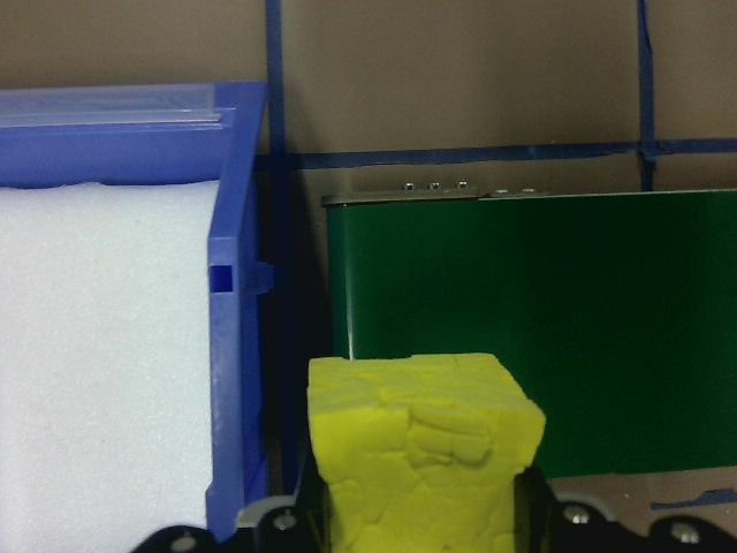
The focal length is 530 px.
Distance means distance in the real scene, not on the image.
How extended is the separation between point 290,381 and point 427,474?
0.700ft

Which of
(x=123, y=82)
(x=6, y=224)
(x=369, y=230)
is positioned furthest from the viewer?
(x=123, y=82)

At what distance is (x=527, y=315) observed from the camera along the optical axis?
0.27 m

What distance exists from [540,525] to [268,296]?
248 mm

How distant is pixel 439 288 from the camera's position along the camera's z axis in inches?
10.55

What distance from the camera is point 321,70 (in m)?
0.34

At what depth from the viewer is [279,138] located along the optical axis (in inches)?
13.21

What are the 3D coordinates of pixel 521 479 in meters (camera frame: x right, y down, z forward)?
(0.036, 0.049, 0.128)

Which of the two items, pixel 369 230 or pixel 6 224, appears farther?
pixel 6 224

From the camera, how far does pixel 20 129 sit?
0.26 metres

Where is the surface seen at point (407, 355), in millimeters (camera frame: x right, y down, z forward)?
(17, 39, 268)

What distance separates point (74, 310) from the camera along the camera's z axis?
11.81 inches

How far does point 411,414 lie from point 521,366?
0.15m

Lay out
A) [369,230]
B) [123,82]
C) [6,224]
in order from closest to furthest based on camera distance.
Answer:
[369,230] < [6,224] < [123,82]

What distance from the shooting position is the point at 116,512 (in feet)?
0.98

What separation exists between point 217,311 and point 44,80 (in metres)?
0.24

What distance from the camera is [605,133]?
0.34 m

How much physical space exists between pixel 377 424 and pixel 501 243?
0.524ft

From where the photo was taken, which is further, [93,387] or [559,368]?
[93,387]

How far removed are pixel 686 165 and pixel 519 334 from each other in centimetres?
18.1

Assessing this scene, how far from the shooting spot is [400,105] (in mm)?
338

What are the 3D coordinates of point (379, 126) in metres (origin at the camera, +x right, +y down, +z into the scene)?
(0.004, -0.096, 0.338)

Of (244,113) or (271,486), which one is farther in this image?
(271,486)
